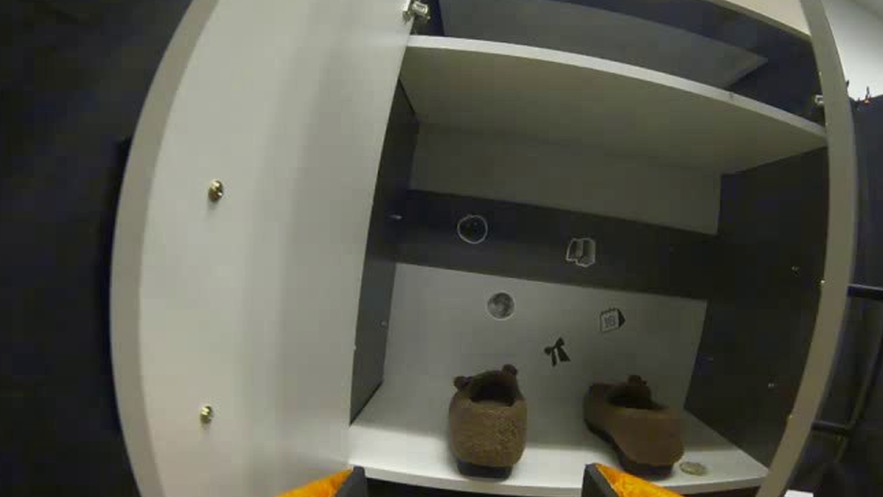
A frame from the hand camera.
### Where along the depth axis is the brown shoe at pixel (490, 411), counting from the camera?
Its depth is about 39.2 cm.

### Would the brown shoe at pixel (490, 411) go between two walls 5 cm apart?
No

